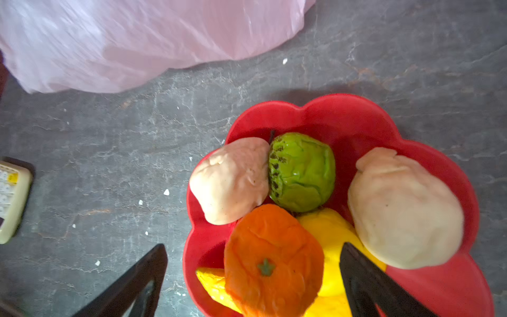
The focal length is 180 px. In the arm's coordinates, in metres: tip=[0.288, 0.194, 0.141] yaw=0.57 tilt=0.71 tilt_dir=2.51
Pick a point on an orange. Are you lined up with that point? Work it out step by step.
Orange: pixel (274, 274)
Going straight down, the gripper lands at: (258, 245)
Error right in the picture: about 0.010 m
Error up in the picture: about -0.014 m
Picture right, in the arm's axes = (cos(yaw), sin(yaw)) = (cos(0.57), sin(0.57)) = (0.842, 0.540)
Picture up, in the arm's axes = (-sin(yaw), cos(yaw)) = (-0.540, 0.842)
Move = error right * picture right + error up * picture up = 0.010 * (0.842, 0.540) + (-0.014) * (-0.540, 0.842) = (0.016, -0.006) m
New position = tip + move = (0.288, 0.194) + (0.016, -0.006) = (0.304, 0.188) m
Distance to move = sqrt(0.016^2 + (-0.006)^2) = 0.017 m
Lined up (within 0.02 m)? 0.017 < 0.02, so yes
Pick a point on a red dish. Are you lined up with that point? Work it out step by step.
Red dish: pixel (342, 110)
Going straight down, the gripper lands at: (258, 245)
Error right in the picture: about 0.069 m
Error up in the picture: about 0.103 m
Picture right, in the arm's axes = (cos(yaw), sin(yaw)) = (cos(0.57), sin(0.57)) = (0.842, 0.540)
Picture up, in the arm's axes = (-sin(yaw), cos(yaw)) = (-0.540, 0.842)
Move = error right * picture right + error up * picture up = 0.069 * (0.842, 0.540) + 0.103 * (-0.540, 0.842) = (0.002, 0.124) m
New position = tip + move = (0.288, 0.194) + (0.002, 0.124) = (0.290, 0.318) m
Distance to move = sqrt(0.002^2 + 0.124^2) = 0.124 m
Lined up (within 0.02 m)? 0.124 >= 0.02, so no
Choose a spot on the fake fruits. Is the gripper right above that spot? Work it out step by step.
Fake fruits: pixel (301, 173)
Going straight down, the gripper lands at: (258, 245)
Error right in the picture: about 0.029 m
Error up in the picture: about 0.045 m
Picture right, in the arm's axes = (cos(yaw), sin(yaw)) = (cos(0.57), sin(0.57)) = (0.842, 0.540)
Picture up, in the arm's axes = (-sin(yaw), cos(yaw)) = (-0.540, 0.842)
Move = error right * picture right + error up * picture up = 0.029 * (0.842, 0.540) + 0.045 * (-0.540, 0.842) = (0.000, 0.054) m
New position = tip + move = (0.288, 0.194) + (0.000, 0.054) = (0.288, 0.248) m
Distance to move = sqrt(0.000^2 + 0.054^2) = 0.054 m
Lined up (within 0.02 m)? 0.054 >= 0.02, so no
